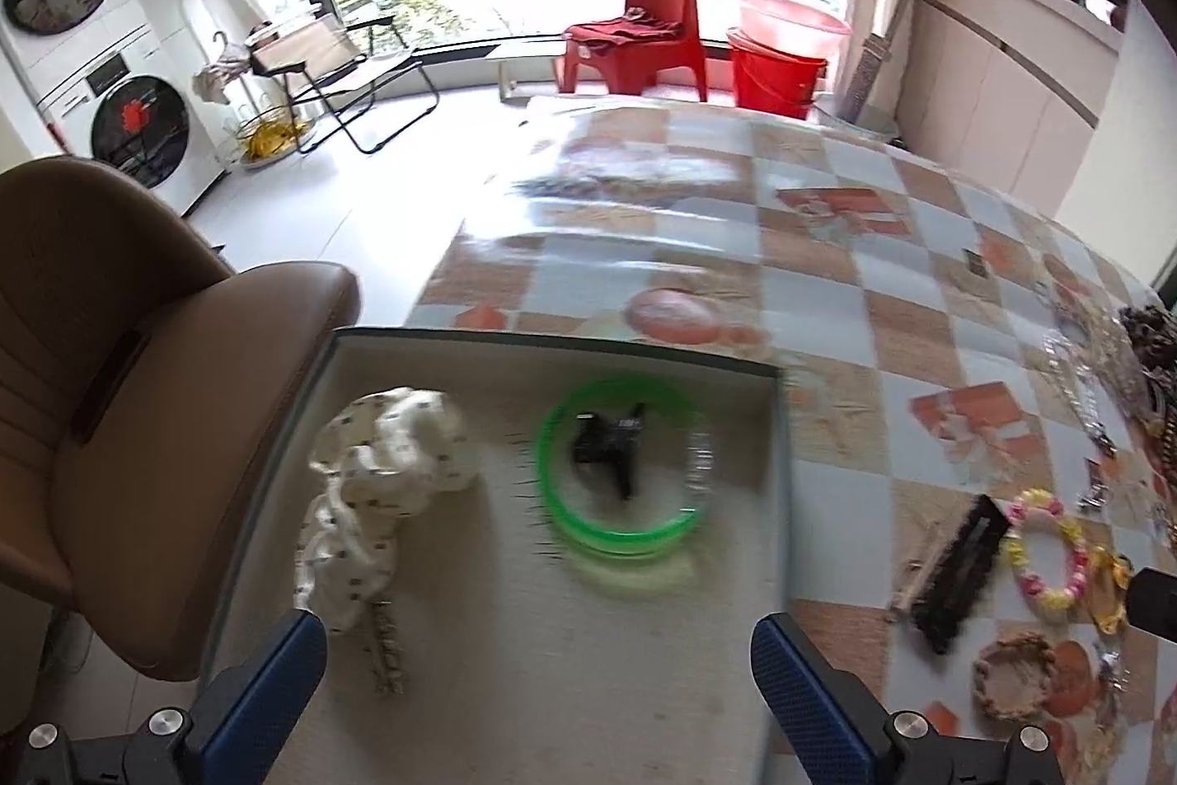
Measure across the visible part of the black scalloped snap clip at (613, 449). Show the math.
Real size ≈ 2.6 cm
Edges: (573, 445), (637, 452)
Size in the image = √((637 - 573)² + (452 - 445)²) = 64 px
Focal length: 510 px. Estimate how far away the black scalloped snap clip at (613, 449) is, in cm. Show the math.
Depth = focal length · real size / size in the image = 510 · 2.6 / 64 = 20.7 cm
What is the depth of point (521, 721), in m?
0.172
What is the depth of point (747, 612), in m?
0.180
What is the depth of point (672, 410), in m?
0.214
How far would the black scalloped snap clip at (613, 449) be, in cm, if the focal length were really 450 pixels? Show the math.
Depth = focal length · real size / size in the image = 450 · 2.6 / 64 = 18.3 cm
